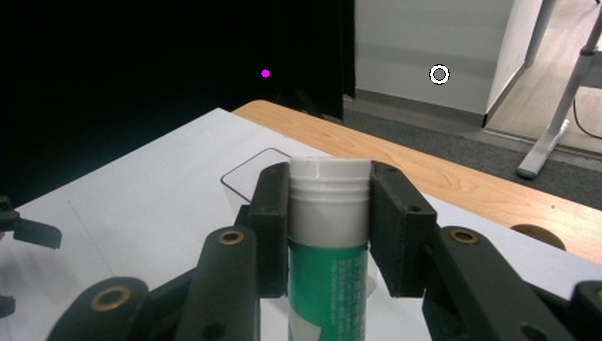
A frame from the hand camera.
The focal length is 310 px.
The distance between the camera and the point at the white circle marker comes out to 1.6 meters.
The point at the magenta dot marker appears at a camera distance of 1.4 meters.
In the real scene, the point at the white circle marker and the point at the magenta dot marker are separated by 0.9 meters, point to point.
